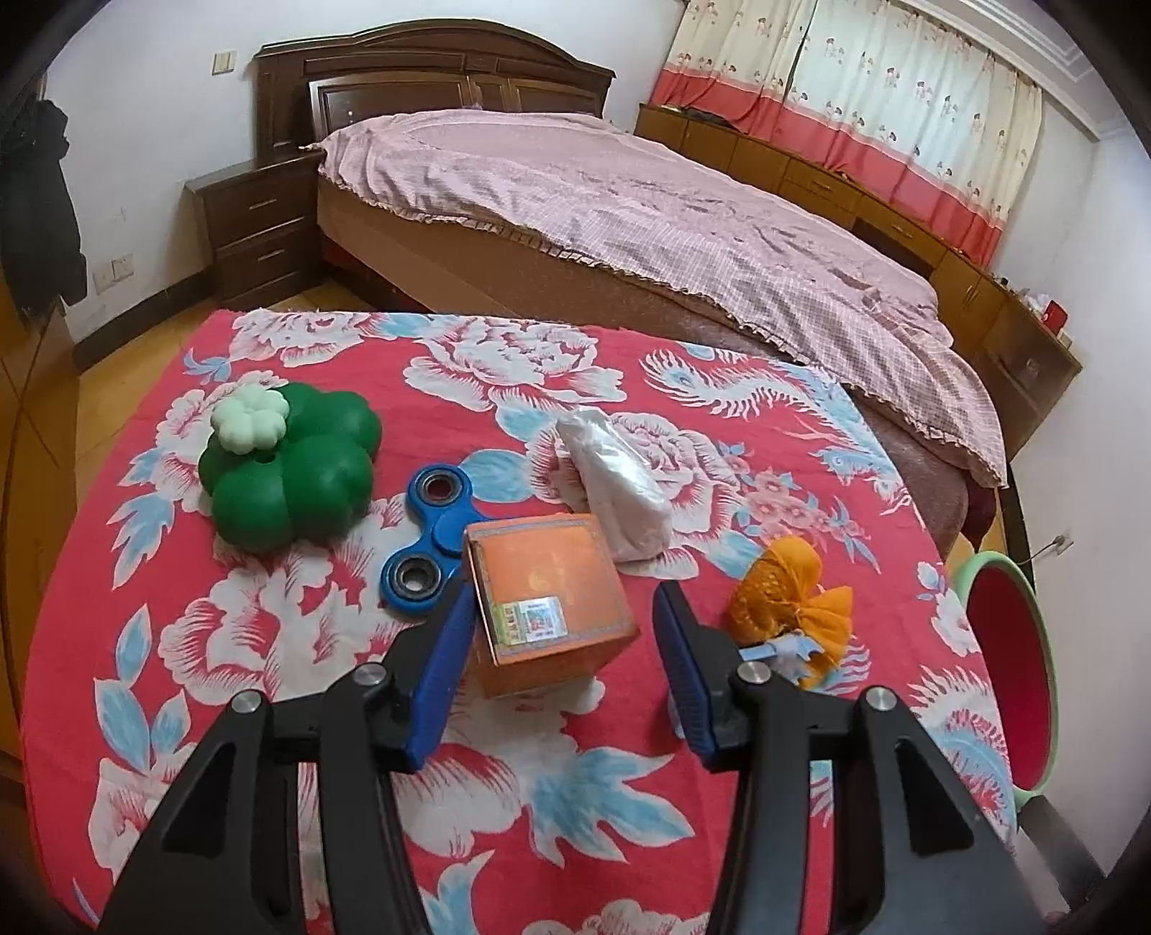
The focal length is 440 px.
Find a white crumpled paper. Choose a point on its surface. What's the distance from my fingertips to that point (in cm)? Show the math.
Where the fingertips would meet: pixel (569, 591), depth ~ 13.1 cm
White crumpled paper: pixel (612, 482), depth ~ 18.5 cm
Ahead = object depth - fingertip depth = 18.5 - 13.1 = 5.4 cm
Right of the fingertips ~ 1.8 cm
Down from the fingertips ~ -3.2 cm
Total distance = sqrt(ahead**2 + right**2 + down**2) = sqrt(5.4**2 + 1.8**2 + (-3.2)**2) = 6.5 cm
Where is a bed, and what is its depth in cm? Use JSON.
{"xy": [648, 216], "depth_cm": 73.3}
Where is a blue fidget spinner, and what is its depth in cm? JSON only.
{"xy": [432, 533], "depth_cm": 17.2}
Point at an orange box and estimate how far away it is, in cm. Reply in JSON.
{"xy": [551, 605], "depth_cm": 11.8}
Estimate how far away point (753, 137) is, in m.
2.074
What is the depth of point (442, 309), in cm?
96.9
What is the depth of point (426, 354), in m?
0.263
